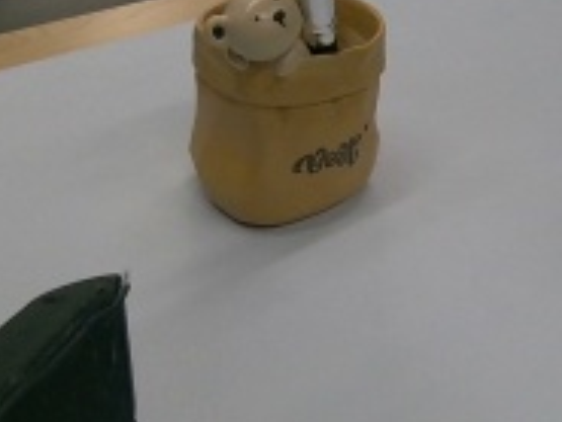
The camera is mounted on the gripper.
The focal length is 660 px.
1. Could you estimate how far point (174, 183) is from the camera?
32.0 cm
2. Let me know the depth of the tan cup at (290, 119).
26.1 cm
3. I want to know how far point (174, 183) is from the tan cup at (290, 119).
8.3 cm
4. Tell me how far it is between point (487, 311) and point (34, 37).
37.8 cm
5. What's the camera depth reading for point (34, 37)?
48.6 cm
6. How far from point (508, 289) is point (150, 274)?
14.7 cm
7. At what distance from the camera does point (268, 317) appear?
25.3 cm
